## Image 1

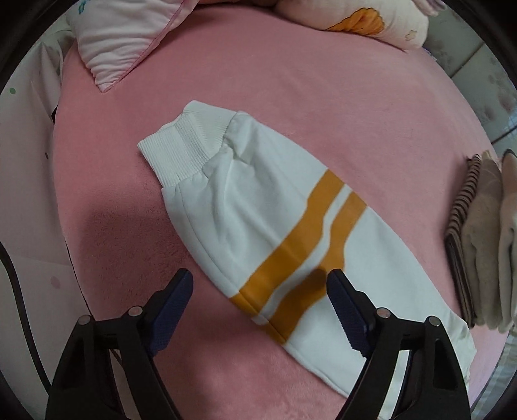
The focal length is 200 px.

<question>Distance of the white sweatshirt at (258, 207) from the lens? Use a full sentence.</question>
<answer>In this image, the depth of the white sweatshirt at (258, 207) is roughly 13.2 centimetres.</answer>
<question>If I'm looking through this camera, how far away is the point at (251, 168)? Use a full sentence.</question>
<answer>From the viewpoint of this photo, the point at (251, 168) is 13.9 centimetres away.</answer>
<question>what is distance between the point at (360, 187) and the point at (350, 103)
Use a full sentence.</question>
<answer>The direct distance between the point at (360, 187) and the point at (350, 103) works out to 11.4 centimetres.</answer>
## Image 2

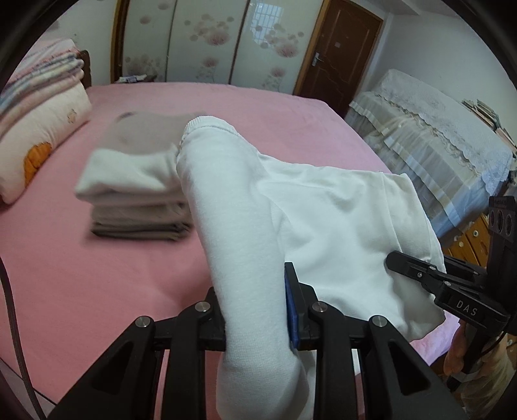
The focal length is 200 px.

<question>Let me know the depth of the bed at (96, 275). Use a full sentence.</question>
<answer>The picture puts the bed at (96, 275) at a depth of 27.7 centimetres.</answer>
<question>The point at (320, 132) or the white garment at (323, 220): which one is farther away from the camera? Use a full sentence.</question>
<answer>Comparing how far the point at (320, 132) and the white garment at (323, 220) are from the camera, the farther is the point at (320, 132).</answer>
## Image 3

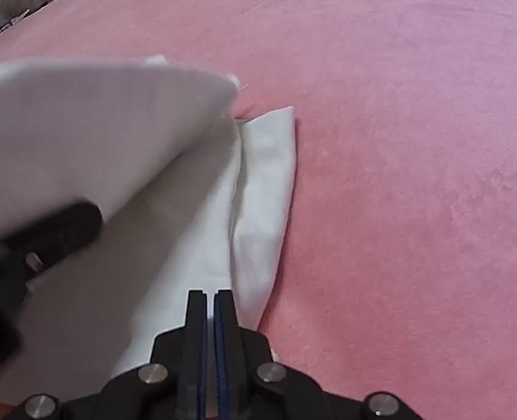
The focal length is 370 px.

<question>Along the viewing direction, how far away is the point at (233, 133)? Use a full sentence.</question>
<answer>The camera is separated from the point at (233, 133) by 20.7 centimetres.</answer>
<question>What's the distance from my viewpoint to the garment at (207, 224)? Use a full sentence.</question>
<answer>From the lens, the garment at (207, 224) is about 17.4 centimetres away.</answer>
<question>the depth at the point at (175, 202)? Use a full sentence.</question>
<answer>Looking through the camera, the point at (175, 202) is about 18.9 centimetres away.</answer>
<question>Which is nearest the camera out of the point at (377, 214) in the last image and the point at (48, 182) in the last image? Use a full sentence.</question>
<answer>Of the point at (48, 182) in the last image and the point at (377, 214) in the last image, the one nearer the lens is the point at (48, 182) in the last image.</answer>
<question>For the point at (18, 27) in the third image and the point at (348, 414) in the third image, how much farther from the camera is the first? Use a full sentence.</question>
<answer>The camera's distance to the point at (18, 27) in the third image is greater than its distance to the point at (348, 414) in the third image by 103.1 centimetres.</answer>
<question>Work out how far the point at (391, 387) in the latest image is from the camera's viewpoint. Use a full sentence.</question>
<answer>The picture puts the point at (391, 387) in the latest image at a depth of 11.9 centimetres.</answer>
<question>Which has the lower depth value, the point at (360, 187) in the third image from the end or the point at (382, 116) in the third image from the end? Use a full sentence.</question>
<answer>Looking at the point at (360, 187) in the third image from the end and the point at (382, 116) in the third image from the end, the camera sits closer to the point at (360, 187) in the third image from the end.</answer>
